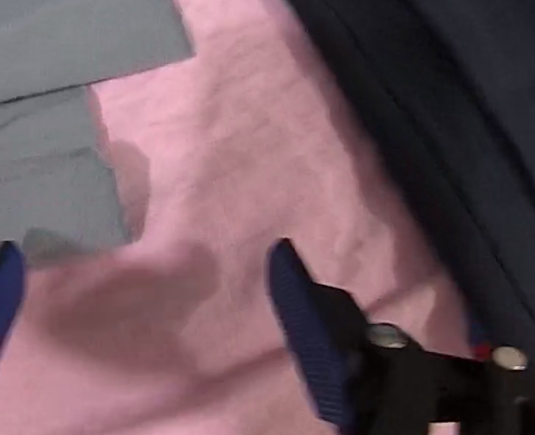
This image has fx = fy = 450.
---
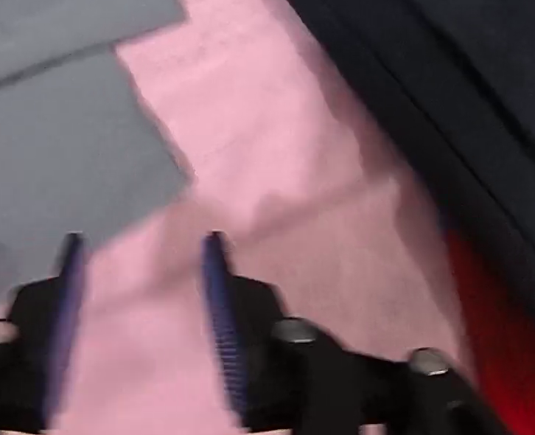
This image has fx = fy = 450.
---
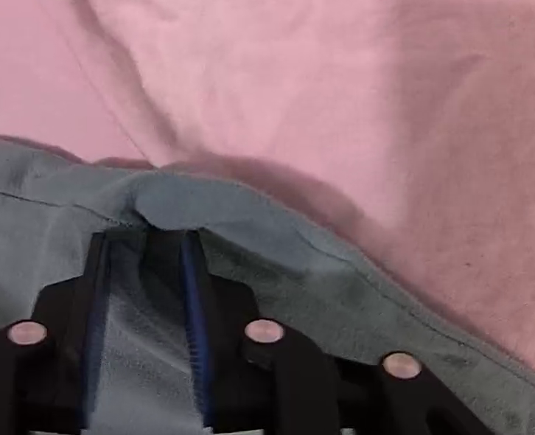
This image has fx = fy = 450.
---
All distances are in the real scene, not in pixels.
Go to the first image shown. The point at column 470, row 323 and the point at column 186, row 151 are 12 cm apart.
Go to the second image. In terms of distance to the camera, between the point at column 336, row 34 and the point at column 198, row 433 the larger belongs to the point at column 336, row 34.
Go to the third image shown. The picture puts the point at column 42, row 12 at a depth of 16 cm.
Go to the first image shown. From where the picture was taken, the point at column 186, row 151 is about 15 cm away.
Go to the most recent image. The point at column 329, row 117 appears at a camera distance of 14 cm.
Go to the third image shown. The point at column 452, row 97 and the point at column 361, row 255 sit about 6 cm from each other.
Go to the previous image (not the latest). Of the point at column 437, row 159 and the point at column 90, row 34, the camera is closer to the point at column 437, row 159.
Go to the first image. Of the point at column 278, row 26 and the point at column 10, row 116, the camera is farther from the point at column 278, row 26.
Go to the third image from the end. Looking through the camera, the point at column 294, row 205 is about 15 cm away.
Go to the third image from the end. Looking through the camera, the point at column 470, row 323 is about 15 cm away.
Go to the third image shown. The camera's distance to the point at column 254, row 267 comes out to 13 cm.
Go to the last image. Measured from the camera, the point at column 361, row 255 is 12 cm away.
